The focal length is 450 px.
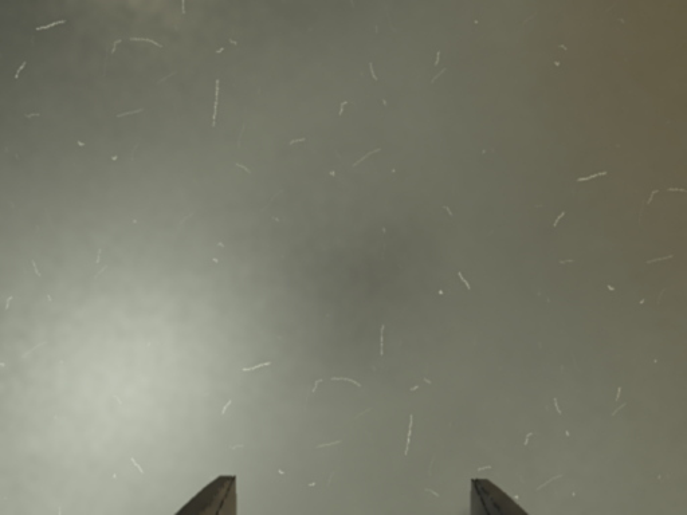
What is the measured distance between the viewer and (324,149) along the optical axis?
8.26 inches

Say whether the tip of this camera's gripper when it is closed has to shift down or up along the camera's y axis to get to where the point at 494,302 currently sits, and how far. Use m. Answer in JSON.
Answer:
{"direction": "up", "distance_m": 0.041}

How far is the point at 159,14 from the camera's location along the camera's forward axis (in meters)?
0.20

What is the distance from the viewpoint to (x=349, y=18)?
8.08 inches

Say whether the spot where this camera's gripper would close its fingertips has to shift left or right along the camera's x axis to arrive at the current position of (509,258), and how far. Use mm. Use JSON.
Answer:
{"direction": "right", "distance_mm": 76}

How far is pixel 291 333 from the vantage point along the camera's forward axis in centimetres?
21.6

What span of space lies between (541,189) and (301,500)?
0.19 meters

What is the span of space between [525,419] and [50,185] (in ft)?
0.82

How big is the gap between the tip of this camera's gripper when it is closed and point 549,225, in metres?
0.15

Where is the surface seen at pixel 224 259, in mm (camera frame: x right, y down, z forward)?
(-56, 1, 213)

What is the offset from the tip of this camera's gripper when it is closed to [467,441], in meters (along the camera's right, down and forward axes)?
(0.058, 0.027, 0.103)

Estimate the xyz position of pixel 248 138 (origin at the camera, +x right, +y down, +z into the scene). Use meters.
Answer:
(-0.044, -0.055, 0.209)

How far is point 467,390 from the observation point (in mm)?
219

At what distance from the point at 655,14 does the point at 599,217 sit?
0.10 metres

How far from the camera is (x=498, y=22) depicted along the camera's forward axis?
8.11 inches

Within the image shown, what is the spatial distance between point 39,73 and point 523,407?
27.6 cm

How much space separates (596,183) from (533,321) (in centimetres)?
7.1

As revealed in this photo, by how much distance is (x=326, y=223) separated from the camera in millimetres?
212

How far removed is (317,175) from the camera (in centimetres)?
21.1

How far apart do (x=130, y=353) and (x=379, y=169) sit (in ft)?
0.48

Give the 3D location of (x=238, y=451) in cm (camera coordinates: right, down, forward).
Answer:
(-5.1, 9.5, 22.1)

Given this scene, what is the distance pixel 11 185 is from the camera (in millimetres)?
210
